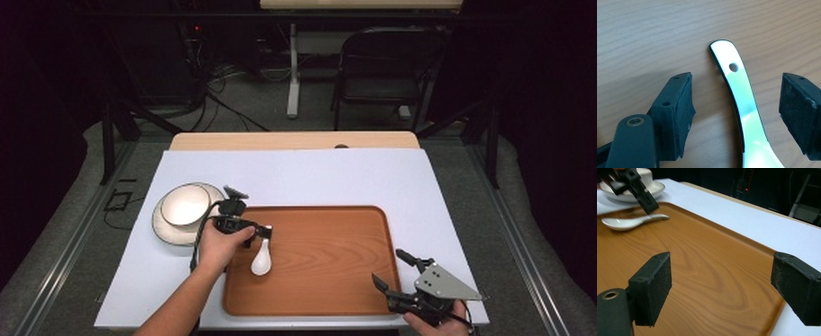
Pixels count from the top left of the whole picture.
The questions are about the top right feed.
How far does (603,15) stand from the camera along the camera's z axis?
10.2 centimetres

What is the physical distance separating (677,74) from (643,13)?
0.123ft

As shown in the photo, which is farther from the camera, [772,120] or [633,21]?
[772,120]

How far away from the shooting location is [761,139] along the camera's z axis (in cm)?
11.2

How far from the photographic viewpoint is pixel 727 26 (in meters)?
0.13

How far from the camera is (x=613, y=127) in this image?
98mm

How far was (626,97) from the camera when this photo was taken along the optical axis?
0.334ft

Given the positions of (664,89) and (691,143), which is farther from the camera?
(691,143)

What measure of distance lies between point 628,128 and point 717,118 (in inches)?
2.44

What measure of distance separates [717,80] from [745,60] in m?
0.03

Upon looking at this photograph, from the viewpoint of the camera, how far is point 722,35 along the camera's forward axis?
0.416 ft

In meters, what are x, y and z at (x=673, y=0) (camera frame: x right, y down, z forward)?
(-0.020, -0.049, 0.117)

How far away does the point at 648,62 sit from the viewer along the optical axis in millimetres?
108

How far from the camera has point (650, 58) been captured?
4.27 inches

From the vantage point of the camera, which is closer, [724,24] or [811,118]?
[811,118]

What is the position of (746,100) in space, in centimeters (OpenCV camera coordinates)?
(2.4, 1.0, 12.3)

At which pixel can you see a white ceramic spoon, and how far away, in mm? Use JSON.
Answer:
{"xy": [745, 110], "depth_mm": 122}

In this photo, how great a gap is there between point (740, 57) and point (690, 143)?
64 mm
